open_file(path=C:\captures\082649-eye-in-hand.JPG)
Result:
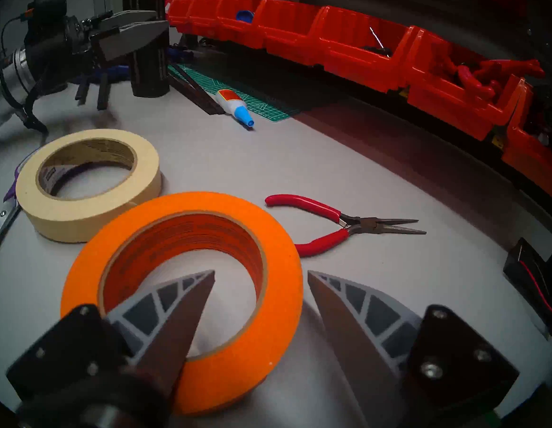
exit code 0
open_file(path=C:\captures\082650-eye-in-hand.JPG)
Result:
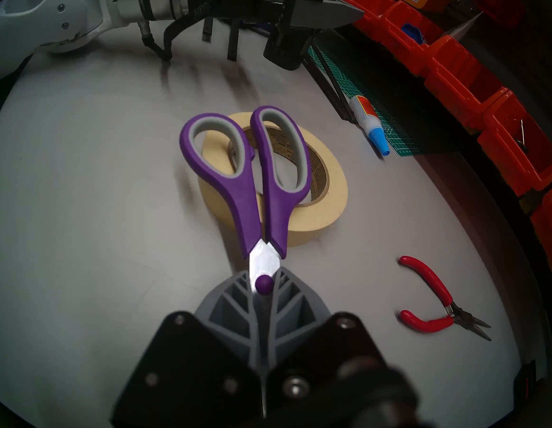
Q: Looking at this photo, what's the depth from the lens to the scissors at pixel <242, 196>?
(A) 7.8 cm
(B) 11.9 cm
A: B
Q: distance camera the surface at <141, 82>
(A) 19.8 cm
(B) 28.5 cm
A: A
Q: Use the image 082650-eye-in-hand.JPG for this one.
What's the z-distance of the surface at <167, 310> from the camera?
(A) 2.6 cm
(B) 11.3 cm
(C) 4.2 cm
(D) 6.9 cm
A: B
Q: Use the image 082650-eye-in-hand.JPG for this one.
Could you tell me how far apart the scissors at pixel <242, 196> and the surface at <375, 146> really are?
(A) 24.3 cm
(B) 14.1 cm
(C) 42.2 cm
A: A
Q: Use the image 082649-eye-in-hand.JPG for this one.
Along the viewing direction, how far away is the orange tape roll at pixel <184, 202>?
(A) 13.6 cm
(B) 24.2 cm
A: A
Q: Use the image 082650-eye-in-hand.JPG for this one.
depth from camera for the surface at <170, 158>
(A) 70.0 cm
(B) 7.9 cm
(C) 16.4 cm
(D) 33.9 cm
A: C
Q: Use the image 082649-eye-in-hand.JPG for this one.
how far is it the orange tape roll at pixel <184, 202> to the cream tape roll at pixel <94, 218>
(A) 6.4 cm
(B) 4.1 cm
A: A
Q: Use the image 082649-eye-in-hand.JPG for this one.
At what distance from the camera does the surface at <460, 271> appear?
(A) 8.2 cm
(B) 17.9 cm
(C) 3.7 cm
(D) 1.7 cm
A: B
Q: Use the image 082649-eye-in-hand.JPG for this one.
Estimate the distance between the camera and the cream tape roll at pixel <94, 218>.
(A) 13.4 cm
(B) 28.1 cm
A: A
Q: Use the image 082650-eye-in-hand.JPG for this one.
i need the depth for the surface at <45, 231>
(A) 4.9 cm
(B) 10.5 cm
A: B
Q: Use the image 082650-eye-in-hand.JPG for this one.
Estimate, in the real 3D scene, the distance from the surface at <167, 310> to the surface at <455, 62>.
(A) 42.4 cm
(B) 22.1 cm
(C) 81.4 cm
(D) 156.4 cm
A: A
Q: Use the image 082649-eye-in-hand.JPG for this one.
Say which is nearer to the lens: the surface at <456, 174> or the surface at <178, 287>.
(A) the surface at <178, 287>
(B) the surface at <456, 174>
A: A
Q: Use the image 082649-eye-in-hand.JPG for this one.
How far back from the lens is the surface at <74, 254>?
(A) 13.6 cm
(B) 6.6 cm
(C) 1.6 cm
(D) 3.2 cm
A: A
